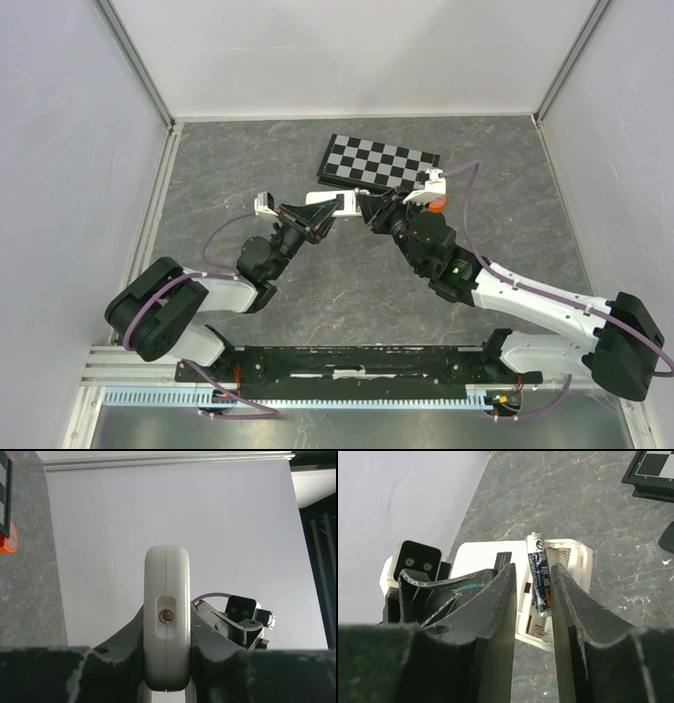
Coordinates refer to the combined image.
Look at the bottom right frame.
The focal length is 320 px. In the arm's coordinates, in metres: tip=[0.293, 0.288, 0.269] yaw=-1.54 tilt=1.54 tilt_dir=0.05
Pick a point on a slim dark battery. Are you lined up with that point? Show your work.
Slim dark battery: pixel (539, 577)
Spot straight below the gripper: (542, 574)
Gap right in the picture ≈ -0.003 m
Gap up in the picture ≈ 0.000 m
Picture right, in the arm's axes = (cos(yaw), sin(yaw)) = (cos(-1.54), sin(-1.54)) = (0.031, -1.000)
Picture up, in the arm's axes = (-sin(yaw), cos(yaw)) = (1.000, 0.031)
Move = gap right · picture right + gap up · picture up = -0.003 · (0.031, -1.000) + 0.000 · (1.000, 0.031) = (0.000, 0.003) m
Target = tip + move = (0.293, 0.288) + (0.000, 0.003) = (0.293, 0.291) m
Length of the move = √(0.000² + 0.003²) = 0.003 m
Lined up (within 0.02 m)? 0.003 < 0.02, so yes
